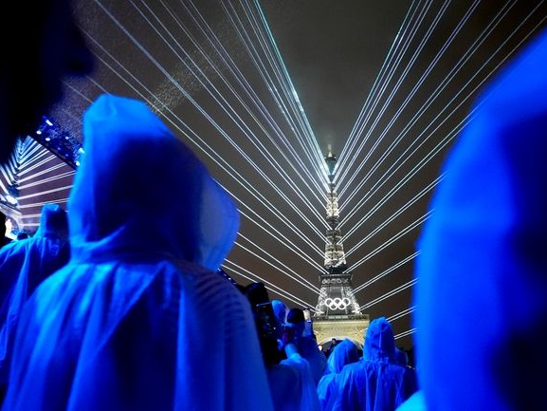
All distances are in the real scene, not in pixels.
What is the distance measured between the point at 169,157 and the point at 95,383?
3.34 ft

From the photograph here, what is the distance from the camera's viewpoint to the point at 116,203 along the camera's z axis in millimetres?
2458

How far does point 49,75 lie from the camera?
58.9 inches

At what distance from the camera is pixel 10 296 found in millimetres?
5548

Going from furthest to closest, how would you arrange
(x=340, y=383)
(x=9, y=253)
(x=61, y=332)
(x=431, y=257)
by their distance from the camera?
(x=340, y=383)
(x=9, y=253)
(x=61, y=332)
(x=431, y=257)

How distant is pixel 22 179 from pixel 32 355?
1181 centimetres

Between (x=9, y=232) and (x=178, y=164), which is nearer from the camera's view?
(x=178, y=164)

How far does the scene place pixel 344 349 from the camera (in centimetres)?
952

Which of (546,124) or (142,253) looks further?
(142,253)

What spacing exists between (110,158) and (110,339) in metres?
0.81

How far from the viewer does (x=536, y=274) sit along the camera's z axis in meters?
0.69

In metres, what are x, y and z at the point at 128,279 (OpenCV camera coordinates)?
(-0.63, 0.32, 2.38)

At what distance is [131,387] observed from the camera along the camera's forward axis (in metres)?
2.23

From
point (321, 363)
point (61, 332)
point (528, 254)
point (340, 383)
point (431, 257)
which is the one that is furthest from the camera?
point (321, 363)

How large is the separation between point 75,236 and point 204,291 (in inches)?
28.2

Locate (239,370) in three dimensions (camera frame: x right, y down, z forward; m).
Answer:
(-0.15, 0.72, 2.36)

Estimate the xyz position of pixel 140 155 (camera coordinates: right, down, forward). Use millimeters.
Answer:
(-605, -230, 2492)

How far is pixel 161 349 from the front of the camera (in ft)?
7.51

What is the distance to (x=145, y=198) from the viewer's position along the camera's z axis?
2.46 meters

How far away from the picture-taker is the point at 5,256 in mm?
5499

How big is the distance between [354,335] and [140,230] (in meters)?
69.7

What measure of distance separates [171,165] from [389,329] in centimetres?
629
